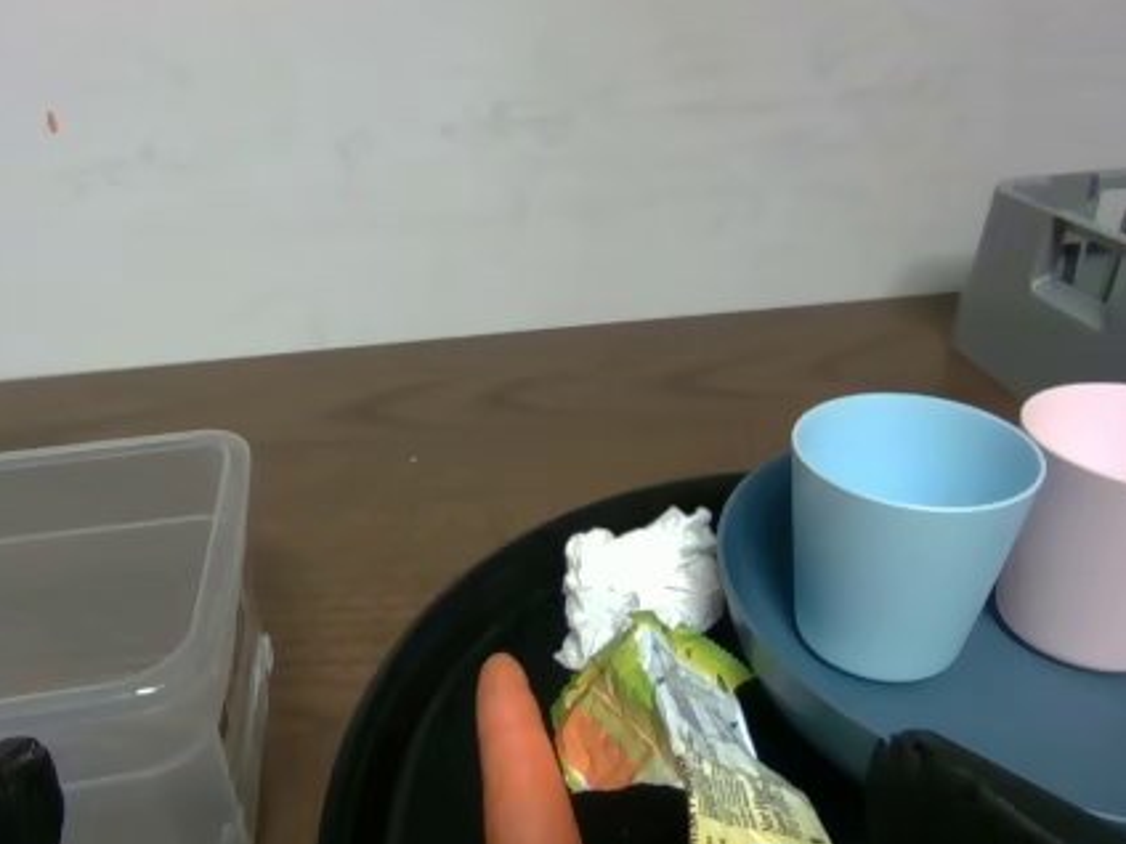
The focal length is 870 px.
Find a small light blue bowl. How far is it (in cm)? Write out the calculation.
Position in the image: (920, 473)
Edge pixels: (918, 396), (918, 678)
Apparent span = 678 − 396 = 282 px
Actual span ≈ 10.0 cm
Distance from the camera = focal length × actual span / apparent span = 870 × 10.0 / 282 = 30.9 cm
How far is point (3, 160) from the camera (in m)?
0.535
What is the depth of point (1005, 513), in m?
0.255
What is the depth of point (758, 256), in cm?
60.5
